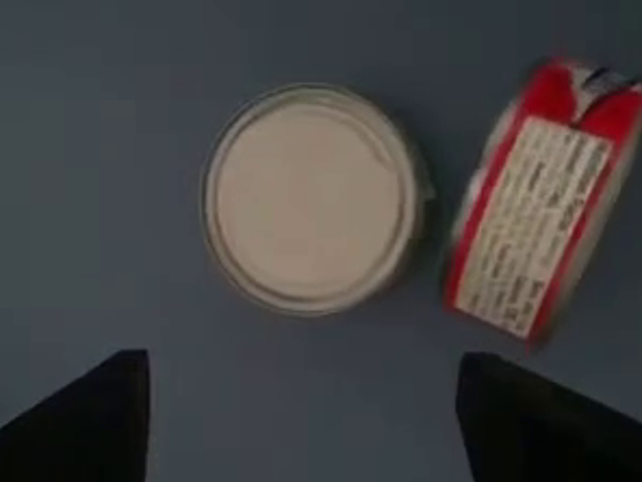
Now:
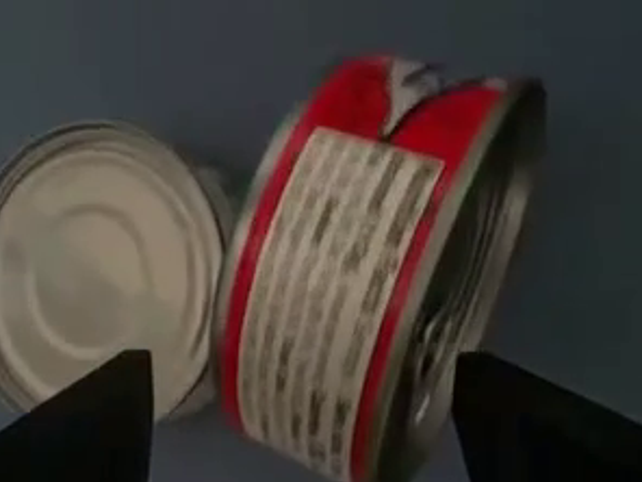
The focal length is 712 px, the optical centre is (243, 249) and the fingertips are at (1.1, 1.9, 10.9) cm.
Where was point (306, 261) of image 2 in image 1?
[523, 199]
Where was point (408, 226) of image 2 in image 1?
[590, 181]
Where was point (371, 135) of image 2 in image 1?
[565, 122]
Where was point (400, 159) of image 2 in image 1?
[585, 139]
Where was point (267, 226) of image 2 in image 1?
[497, 177]
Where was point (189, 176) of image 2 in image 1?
[388, 127]
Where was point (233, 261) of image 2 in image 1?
[471, 196]
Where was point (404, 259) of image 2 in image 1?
[587, 200]
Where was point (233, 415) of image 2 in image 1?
[450, 293]
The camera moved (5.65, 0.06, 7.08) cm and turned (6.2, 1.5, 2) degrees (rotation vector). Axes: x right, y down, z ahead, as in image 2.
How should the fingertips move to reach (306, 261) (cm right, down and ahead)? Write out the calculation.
In image 1: (523, 199)
Lens distortion: small
With the camera's turn undone = (523, 199) rotated by (-6.2, -1.5, -2) degrees = (500, 267)
Shift in x = 500 − 306 = 194 px
Pixels from centre = 500 − 243 = 257 px
Depth = (focal length × move right − pixels from centre × move ahead) ÷ shift = (712 × 5.65 − 257 × 7.08) ÷ 194 = (4022.8 − 1819.56) ÷ 194 = 2203.24 ÷ 194 = 11.4 cm
Right of the camera = (x − centre x) × depth ÷ focal length = (306 − 243) × 11.4 ÷ 712 = 1.0 cm
Down from the camera = (y − centre y) × depth ÷ focal length = (261 − 249) × 11.4 ÷ 712 = 0.2 cm
Offset = (right, down, depth) − fingertips = (1.0, 0.2, 11.4) − (1.1, 1.9, 10.9) = (-0.1, -1.7, 0.5) cm
Is that point where the fingertips would close? maybe
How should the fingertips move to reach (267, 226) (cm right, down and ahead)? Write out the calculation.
In image 1: (497, 177)
Lens distortion: small
With the camera's turn undone = (497, 177) rotated by (-6.2, -1.5, -2) degrees = (474, 246)
Shift in x = 474 − 267 = 207 px
Pixels from centre = 474 − 243 = 231 px
Depth = (focal length × move right − pixels from centre × move ahead) ÷ shift = (712 × 5.65 − 231 × 7.08) ÷ 207 = (4022.8 − 1635.48) ÷ 207 = 2387.32 ÷ 207 = 11.5 cm
Right of the camera = (x − centre x) × depth ÷ focal length = (267 − 243) × 11.5 ÷ 712 = 0.4 cm
Down from the camera = (y − centre y) × depth ÷ focal length = (226 − 249) × 11.5 ÷ 712 = -0.4 cm
Offset = (right, down, depth) − fingertips = (0.4, -0.4, 11.5) − (1.1, 1.9, 10.9) = (-0.7, -2.3, 0.6) cm
Is that point where the fingertips would close? no
